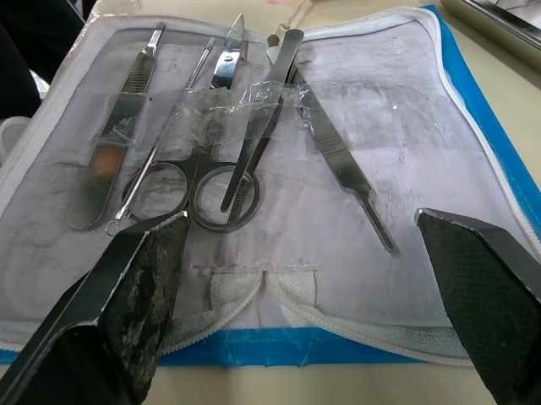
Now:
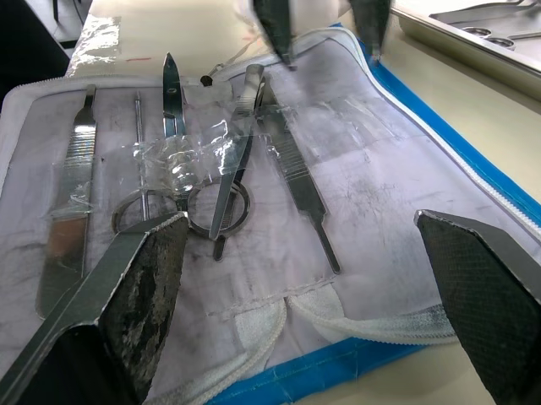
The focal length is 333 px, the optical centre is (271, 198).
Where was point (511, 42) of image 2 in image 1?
out of view
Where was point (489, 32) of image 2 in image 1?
out of view
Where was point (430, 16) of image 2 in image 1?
out of view
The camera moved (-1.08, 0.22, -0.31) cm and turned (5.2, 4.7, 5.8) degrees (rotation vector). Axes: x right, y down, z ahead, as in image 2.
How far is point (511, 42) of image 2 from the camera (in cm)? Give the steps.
In image 1: out of view, so can't triangulate
Estimated depth ≈ 19.7 cm
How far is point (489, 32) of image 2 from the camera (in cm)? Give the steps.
In image 1: out of view, so can't triangulate
Estimated depth ≈ 20.6 cm
